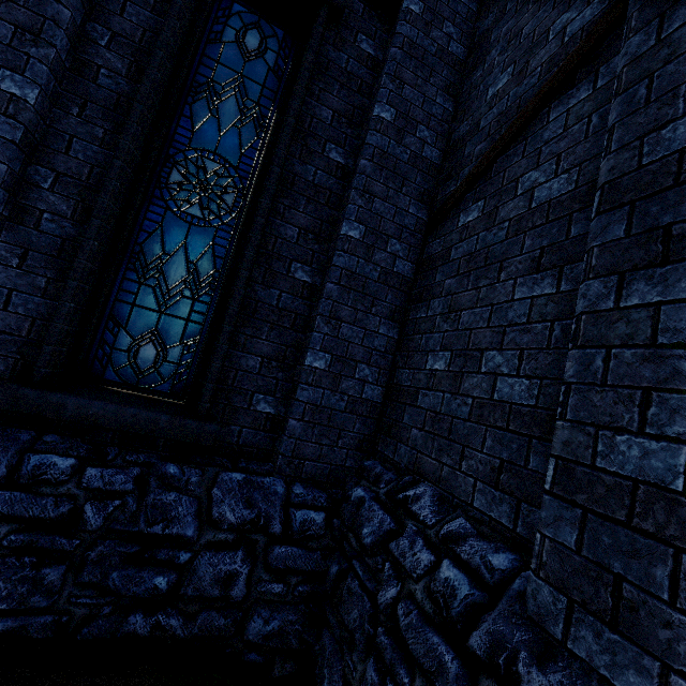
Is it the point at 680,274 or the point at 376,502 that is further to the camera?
the point at 376,502

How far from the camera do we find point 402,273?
3986 mm

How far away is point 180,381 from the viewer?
3672 mm

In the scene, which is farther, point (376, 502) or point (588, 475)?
point (376, 502)

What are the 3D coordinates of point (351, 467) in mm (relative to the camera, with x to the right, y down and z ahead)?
(86, 1343, 3689)

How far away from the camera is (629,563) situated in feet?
4.31

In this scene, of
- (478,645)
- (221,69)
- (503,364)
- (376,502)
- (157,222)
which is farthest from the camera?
(221,69)

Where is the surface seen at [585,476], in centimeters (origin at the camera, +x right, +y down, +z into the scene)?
(109, 60, 154)

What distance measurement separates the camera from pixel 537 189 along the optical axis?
2732 mm

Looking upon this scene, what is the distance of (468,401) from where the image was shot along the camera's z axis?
2.77 m

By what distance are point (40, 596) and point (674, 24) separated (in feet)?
17.1

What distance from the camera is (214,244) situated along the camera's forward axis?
3.84 meters

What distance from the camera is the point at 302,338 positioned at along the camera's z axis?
12.6 ft

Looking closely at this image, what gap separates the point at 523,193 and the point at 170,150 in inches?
141

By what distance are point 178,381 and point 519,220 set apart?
3.61m

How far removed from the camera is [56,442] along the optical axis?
2.98 metres

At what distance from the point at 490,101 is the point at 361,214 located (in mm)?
1871

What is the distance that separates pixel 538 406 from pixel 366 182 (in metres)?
2.95

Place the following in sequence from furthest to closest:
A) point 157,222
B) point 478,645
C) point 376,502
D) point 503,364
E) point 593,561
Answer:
point 157,222 > point 376,502 > point 503,364 > point 478,645 > point 593,561

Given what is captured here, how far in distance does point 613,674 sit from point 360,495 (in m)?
2.08

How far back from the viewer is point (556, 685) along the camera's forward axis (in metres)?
1.34

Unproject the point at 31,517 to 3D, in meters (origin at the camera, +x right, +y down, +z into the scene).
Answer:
(-2.31, 1.29, 2.54)

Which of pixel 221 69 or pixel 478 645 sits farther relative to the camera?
pixel 221 69
